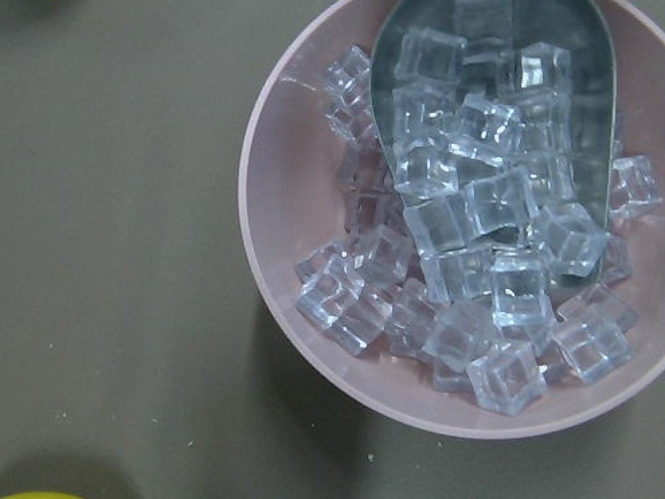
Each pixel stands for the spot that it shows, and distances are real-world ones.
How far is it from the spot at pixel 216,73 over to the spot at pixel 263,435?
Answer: 0.211 m
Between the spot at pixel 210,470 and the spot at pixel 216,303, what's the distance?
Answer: 0.091 m
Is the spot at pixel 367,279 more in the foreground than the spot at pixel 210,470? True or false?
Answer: True
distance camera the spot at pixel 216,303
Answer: 0.353 m
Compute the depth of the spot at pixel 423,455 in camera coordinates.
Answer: 0.334 m
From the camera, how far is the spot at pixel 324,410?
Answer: 0.341 m
